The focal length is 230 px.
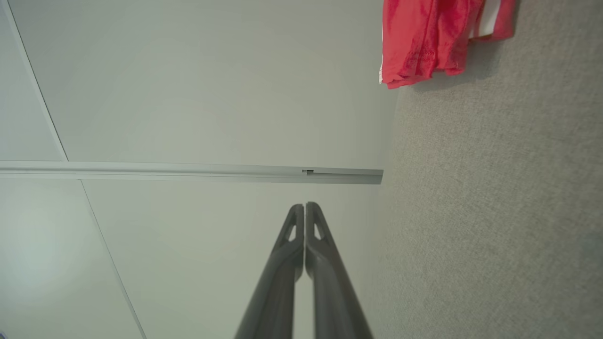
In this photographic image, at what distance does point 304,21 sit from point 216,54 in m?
0.241

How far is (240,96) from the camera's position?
0.643 m

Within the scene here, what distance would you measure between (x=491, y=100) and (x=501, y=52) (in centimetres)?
3.3

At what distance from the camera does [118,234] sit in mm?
807

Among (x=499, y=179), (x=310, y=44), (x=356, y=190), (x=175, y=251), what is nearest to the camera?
(x=499, y=179)

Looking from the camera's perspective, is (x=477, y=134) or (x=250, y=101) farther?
(x=250, y=101)

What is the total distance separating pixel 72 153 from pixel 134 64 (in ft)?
1.133

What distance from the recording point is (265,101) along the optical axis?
646mm

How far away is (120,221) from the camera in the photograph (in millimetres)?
793

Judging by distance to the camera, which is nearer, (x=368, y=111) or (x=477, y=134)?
(x=477, y=134)

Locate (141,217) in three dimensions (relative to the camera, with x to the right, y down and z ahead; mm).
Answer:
(-570, 104, 817)

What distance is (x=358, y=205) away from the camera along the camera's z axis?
0.785 m

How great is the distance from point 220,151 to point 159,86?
0.237 m

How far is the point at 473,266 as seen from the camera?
0.560ft

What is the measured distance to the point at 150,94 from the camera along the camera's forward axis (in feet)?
2.120

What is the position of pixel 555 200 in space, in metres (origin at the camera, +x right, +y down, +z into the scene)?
(0.136, 0.006, 0.118)

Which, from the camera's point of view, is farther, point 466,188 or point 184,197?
point 184,197

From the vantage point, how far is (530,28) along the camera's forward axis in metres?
0.134

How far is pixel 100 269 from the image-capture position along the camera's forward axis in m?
0.866

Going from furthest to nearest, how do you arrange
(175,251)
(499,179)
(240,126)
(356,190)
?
(175,251) → (356,190) → (240,126) → (499,179)

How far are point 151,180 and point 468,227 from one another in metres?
0.858

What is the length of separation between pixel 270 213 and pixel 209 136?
0.317 m

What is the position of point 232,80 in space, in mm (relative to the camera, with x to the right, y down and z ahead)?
(-186, -294, 626)
